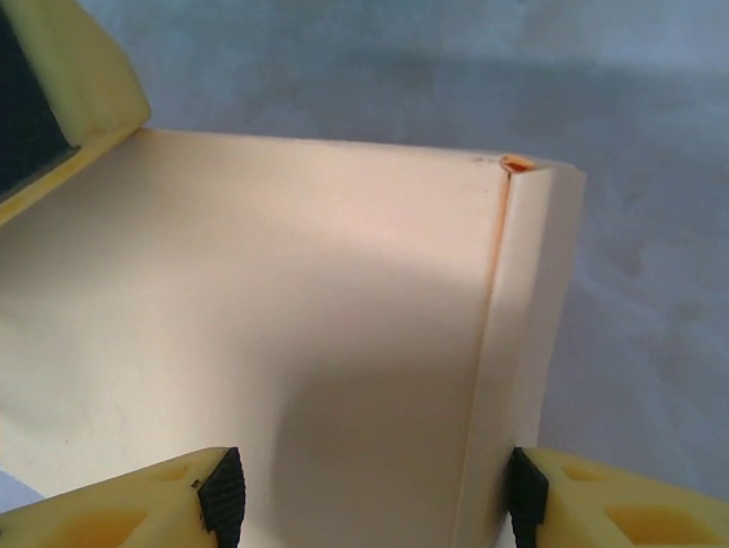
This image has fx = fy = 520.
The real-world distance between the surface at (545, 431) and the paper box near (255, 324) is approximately 3.4 inches.
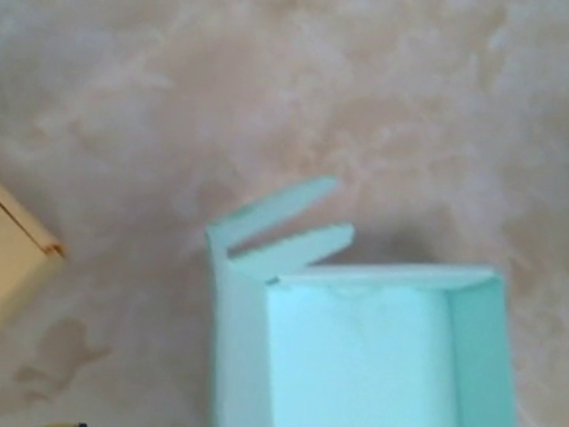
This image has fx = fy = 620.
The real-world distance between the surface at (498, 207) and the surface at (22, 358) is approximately 10.0 inches.
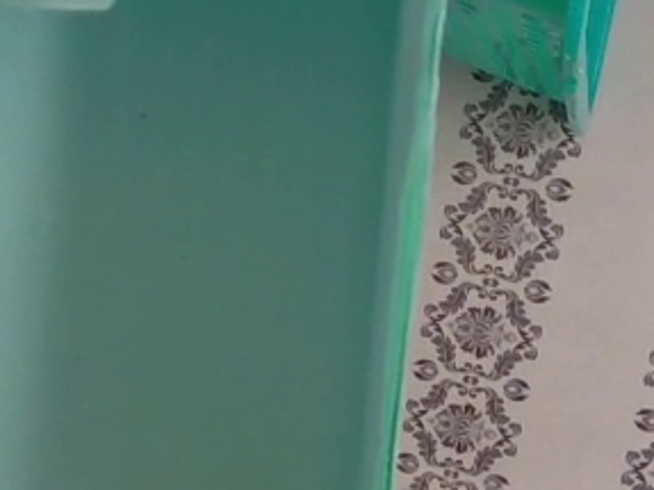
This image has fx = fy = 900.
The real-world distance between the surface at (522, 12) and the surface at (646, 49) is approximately 9.3 inches.
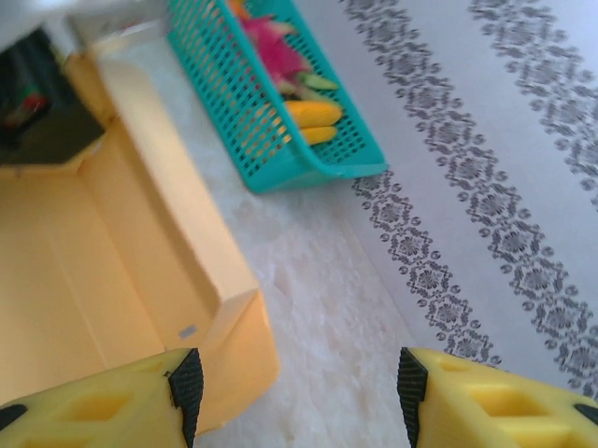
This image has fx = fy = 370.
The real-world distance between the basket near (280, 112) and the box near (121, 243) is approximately 7.6 inches.
